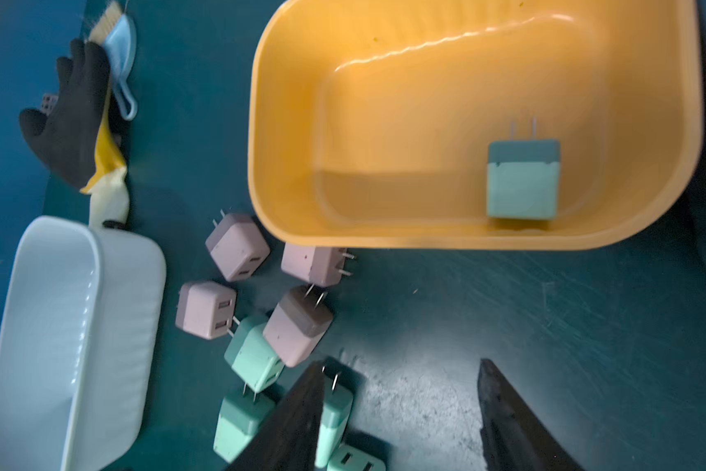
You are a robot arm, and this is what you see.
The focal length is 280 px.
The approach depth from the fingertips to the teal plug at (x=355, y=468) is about 4.5 centimetres.
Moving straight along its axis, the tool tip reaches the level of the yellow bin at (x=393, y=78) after 19.3 centimetres.
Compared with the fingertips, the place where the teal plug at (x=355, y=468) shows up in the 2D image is lower.
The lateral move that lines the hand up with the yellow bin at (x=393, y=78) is 0.7 centimetres left.
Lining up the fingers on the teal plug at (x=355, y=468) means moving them 3.4 centimetres left and 15.1 centimetres down.
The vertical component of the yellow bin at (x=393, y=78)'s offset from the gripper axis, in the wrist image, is 8.6 centimetres up.
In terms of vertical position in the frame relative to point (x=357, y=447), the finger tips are further up.
